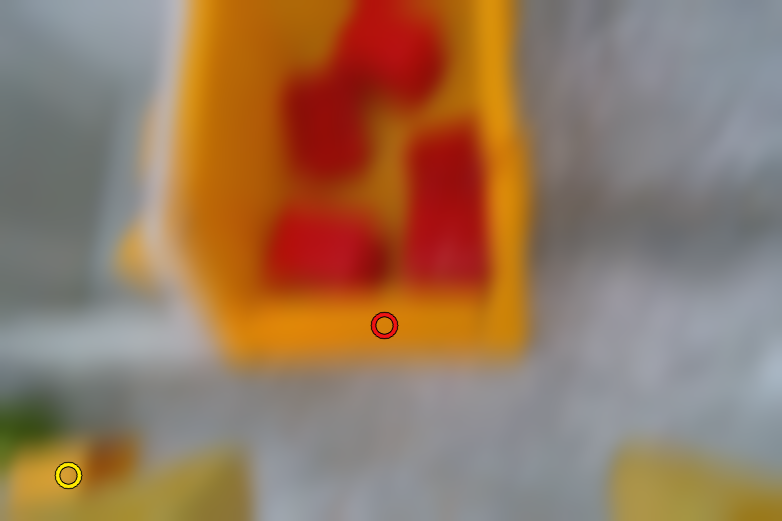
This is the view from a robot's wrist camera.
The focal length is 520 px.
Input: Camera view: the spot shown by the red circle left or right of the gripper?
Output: Left
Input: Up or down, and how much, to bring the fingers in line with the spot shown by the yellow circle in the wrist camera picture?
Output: Down by 98 mm
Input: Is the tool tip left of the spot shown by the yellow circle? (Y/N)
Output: N
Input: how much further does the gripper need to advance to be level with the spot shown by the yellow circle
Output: ~94 mm
